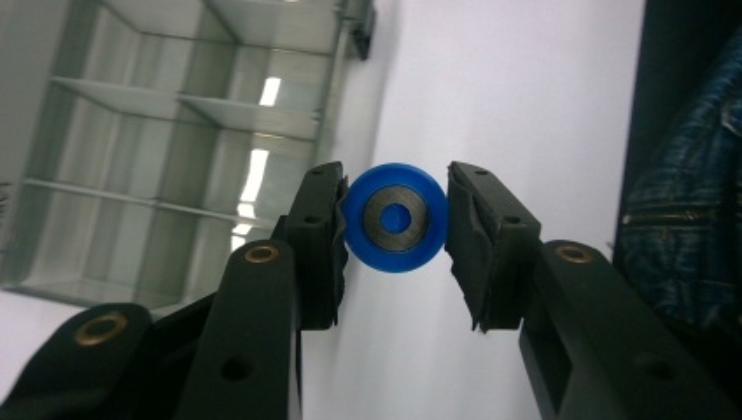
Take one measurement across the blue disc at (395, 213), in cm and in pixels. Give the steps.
True size ≈ 2.7 cm
Endpoints: (395, 163), (395, 272)
Size in pixels = 272 - 163 = 109 px
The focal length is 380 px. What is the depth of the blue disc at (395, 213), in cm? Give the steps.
Depth = focal length · true size / size in pixels = 380 · 2.7 / 109 = 9.4 cm
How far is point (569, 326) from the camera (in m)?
0.06
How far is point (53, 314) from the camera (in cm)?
20.7
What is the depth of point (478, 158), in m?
0.19
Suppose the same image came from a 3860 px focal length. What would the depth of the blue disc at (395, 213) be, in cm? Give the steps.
Depth = focal length · true size / size in pixels = 3860 · 2.7 / 109 = 95.6 cm
